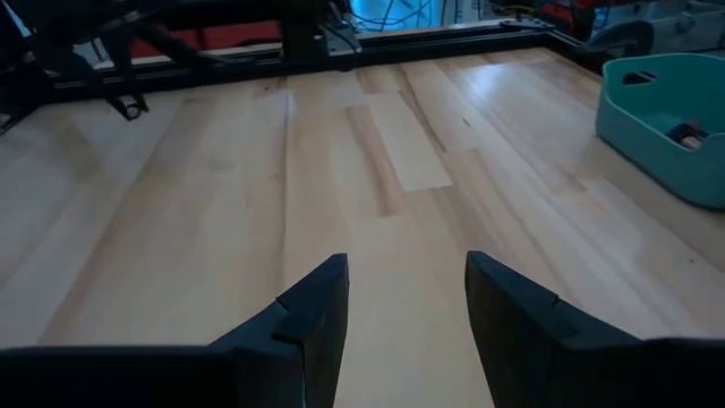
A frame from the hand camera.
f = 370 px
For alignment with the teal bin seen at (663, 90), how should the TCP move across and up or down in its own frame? 0.264 metres right / 0.037 metres up
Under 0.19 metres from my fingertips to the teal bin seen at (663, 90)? no
